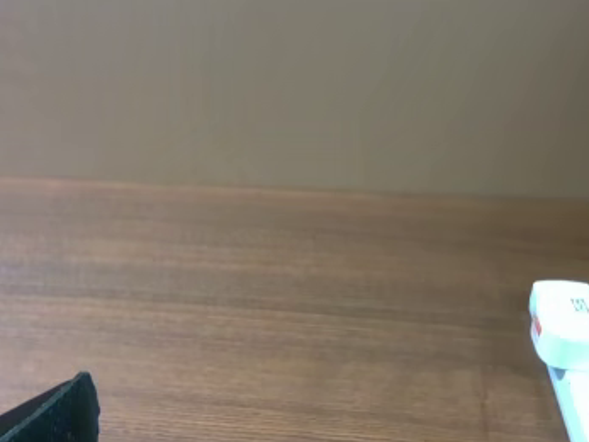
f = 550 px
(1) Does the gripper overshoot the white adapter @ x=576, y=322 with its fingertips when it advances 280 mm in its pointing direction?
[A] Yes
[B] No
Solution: A
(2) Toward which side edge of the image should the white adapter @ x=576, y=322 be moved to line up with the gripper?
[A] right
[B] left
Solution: B
